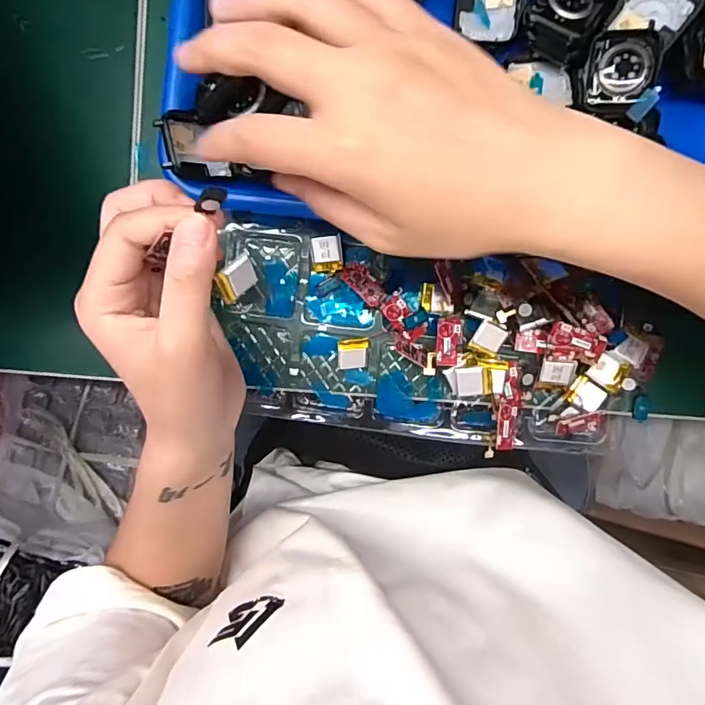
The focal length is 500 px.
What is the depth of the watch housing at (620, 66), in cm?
26.1
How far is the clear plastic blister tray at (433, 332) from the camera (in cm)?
29.9
